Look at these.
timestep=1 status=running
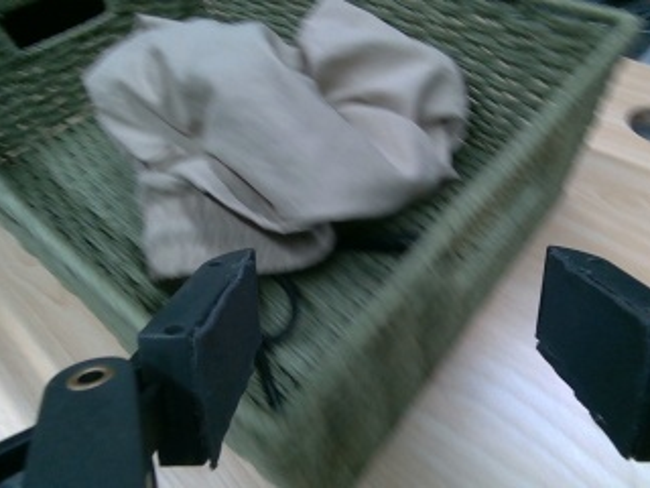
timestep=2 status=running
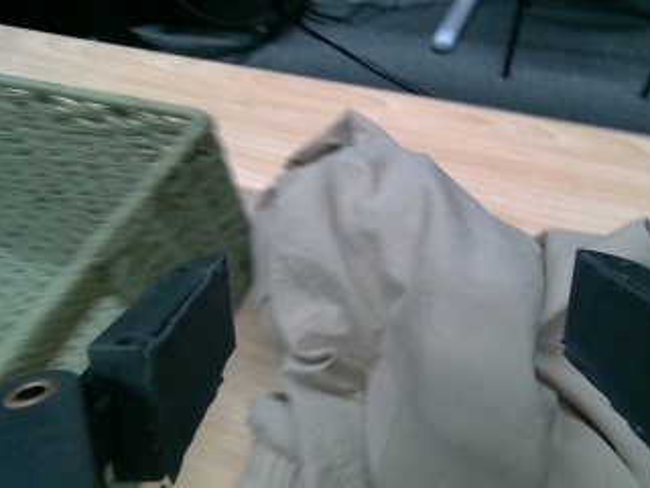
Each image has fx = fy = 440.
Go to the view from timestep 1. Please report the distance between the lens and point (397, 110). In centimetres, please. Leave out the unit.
26.5
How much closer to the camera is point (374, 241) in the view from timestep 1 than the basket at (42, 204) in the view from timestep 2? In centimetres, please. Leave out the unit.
6.7
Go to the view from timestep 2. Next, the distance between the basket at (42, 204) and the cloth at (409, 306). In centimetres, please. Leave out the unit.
30.5
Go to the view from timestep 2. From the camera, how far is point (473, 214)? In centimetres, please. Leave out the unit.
19.7
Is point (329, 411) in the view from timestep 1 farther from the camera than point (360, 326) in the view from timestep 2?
No.
